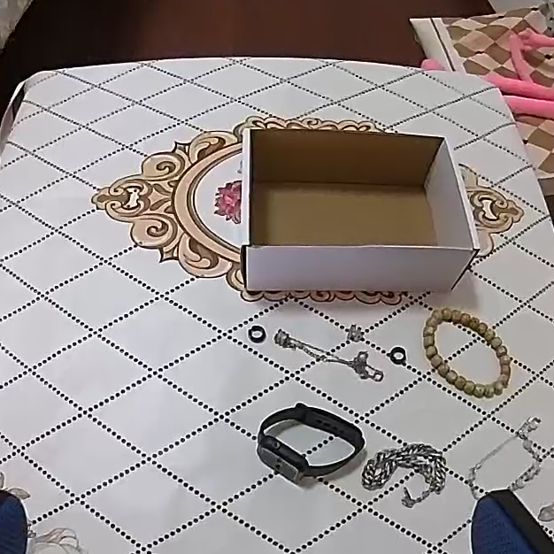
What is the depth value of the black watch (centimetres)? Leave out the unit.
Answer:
39.2
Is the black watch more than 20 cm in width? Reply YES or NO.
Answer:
NO.
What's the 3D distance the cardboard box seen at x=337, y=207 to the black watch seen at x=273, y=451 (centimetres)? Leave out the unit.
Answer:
23.3
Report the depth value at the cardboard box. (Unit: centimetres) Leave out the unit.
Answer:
48.7
